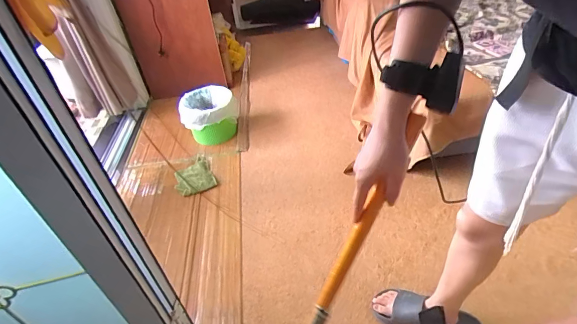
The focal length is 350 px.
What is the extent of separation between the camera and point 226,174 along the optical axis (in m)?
1.600

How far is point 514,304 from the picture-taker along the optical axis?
3.507 ft

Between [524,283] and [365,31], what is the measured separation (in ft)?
4.358

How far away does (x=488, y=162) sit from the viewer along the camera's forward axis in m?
0.591

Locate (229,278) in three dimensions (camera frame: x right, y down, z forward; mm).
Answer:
(-204, 401, 1201)

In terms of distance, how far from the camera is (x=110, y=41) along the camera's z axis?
71.43 inches

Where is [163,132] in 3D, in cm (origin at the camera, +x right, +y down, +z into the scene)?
(-65.8, -15.7, 184.4)

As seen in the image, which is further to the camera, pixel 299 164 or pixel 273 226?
pixel 299 164

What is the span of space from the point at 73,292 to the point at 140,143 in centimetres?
87.8

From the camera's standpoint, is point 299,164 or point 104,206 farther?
point 299,164

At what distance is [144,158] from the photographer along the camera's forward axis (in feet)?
5.611

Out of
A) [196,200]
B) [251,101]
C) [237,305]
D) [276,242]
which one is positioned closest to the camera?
[237,305]

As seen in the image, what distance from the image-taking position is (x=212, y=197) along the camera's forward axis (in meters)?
1.487

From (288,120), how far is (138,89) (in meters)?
0.904

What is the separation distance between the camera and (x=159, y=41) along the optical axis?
191.3cm

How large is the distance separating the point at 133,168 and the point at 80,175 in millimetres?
1171

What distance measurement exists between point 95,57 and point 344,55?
1333mm

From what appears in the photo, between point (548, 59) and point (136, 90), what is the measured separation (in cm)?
201.6

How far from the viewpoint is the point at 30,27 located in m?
0.481

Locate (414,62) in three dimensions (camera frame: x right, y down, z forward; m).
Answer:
(0.149, -0.117, 0.414)

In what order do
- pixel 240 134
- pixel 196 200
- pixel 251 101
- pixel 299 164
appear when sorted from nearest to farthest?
pixel 196 200, pixel 299 164, pixel 240 134, pixel 251 101

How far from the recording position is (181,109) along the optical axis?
1737 millimetres

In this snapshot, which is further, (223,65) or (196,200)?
(223,65)
